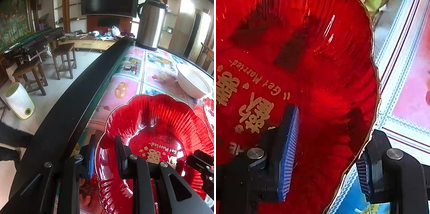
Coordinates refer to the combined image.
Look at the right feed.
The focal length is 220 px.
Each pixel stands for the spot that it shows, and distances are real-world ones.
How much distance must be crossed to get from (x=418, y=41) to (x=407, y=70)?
2.5 centimetres

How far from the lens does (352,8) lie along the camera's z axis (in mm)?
119

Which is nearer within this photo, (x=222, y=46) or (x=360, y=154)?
(x=360, y=154)

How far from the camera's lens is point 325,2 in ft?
0.433

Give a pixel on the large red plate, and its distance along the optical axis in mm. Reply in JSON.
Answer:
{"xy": [253, 76], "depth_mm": 156}

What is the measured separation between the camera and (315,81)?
0.141 metres

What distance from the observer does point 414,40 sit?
0.145 meters

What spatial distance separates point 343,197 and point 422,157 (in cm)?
5.0

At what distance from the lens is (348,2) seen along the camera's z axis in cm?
11.9

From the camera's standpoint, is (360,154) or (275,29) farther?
(275,29)

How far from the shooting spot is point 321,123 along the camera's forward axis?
130mm

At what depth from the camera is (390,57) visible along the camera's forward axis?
5.71 inches

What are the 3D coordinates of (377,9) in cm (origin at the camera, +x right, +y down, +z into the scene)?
(4.4, -7.6, 16.2)

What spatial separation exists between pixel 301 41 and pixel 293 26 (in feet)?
0.048

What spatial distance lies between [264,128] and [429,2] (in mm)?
158

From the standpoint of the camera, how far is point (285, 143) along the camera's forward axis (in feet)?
0.291

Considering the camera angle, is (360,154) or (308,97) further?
(308,97)

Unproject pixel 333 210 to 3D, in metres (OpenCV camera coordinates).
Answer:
(0.006, 0.061, 0.119)
